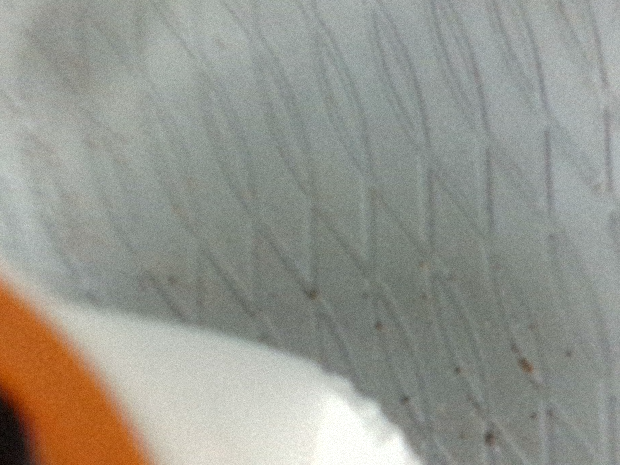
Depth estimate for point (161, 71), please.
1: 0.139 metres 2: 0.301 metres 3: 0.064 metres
1
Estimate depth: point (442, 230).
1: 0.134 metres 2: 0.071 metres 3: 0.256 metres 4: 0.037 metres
1
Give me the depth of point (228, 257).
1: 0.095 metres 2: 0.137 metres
2
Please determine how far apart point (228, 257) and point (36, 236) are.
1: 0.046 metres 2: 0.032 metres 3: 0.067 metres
2
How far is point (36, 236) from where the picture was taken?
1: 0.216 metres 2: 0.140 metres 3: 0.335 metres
2
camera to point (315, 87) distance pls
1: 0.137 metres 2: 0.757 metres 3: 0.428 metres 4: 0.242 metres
1
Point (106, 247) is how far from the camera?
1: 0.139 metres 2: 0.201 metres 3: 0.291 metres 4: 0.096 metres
1
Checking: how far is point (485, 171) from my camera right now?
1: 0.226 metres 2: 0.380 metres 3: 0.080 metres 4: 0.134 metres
4
